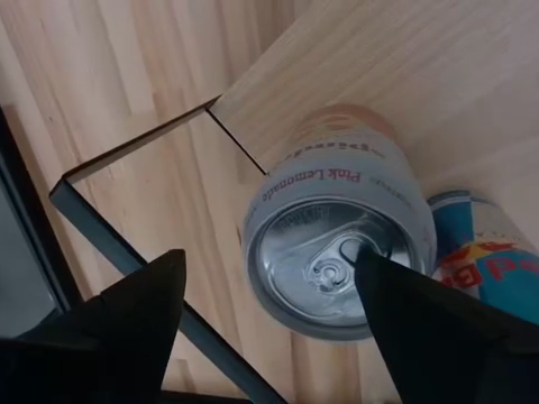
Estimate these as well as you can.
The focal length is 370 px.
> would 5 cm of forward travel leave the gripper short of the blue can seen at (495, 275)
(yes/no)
No.
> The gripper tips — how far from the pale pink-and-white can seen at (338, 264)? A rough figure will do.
About 2 cm.
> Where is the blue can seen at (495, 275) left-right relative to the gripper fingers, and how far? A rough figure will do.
Right: 9 cm.
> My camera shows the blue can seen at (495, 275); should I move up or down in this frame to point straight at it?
Down.
